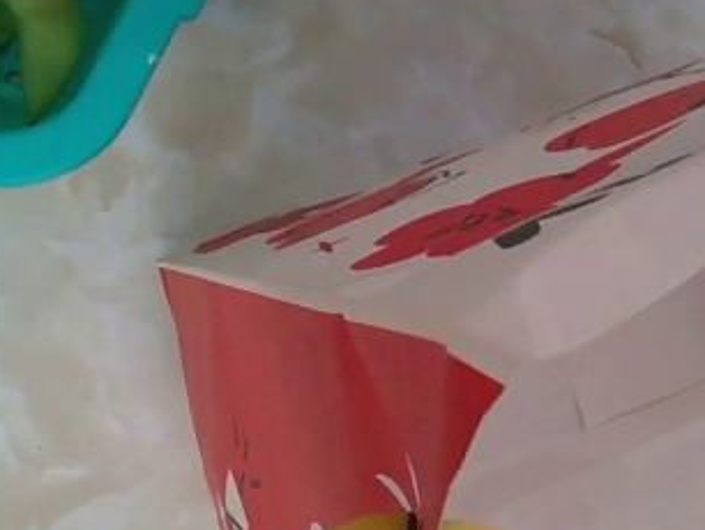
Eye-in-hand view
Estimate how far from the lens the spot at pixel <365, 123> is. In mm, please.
around 352 mm
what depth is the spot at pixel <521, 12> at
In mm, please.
around 369 mm
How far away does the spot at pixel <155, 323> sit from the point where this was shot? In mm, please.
around 329 mm
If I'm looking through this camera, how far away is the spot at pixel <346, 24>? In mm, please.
around 355 mm
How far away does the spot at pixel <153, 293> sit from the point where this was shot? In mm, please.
around 330 mm
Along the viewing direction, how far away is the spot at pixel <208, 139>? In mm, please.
around 340 mm
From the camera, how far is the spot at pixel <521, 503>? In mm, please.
around 307 mm
